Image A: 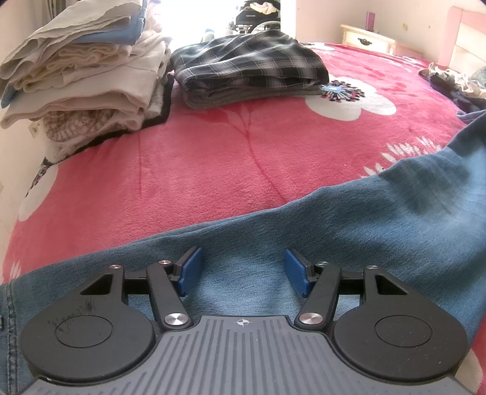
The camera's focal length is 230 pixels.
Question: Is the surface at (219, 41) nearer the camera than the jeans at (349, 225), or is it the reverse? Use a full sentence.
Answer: The nearer to the camera, of the surface at (219, 41) and the jeans at (349, 225), is the jeans at (349, 225).

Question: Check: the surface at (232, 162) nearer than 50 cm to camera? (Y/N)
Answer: Y

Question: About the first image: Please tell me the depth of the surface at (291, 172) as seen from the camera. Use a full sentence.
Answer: The surface at (291, 172) has a depth from the camera of 21.7 cm.

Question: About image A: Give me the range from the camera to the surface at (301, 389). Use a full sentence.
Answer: Measured from the camera, the surface at (301, 389) is 3.7 cm away.

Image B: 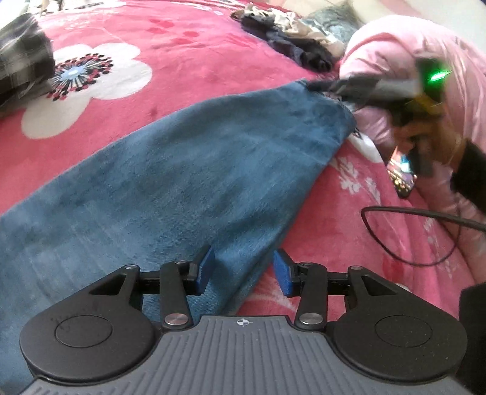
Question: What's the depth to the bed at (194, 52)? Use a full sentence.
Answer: Measured from the camera, the bed at (194, 52) is 34.1 cm away.

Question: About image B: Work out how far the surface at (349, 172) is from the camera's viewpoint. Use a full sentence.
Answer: From the lens, the surface at (349, 172) is about 29.3 cm away.

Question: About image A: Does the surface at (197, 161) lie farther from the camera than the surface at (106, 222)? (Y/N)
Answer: Y

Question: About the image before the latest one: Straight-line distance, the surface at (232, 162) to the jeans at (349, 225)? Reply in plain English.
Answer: Straight-line distance, the surface at (232, 162) to the jeans at (349, 225): 13.1 cm.

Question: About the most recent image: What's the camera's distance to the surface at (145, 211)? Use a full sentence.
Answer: The z-distance from the camera to the surface at (145, 211) is 15.5 cm.

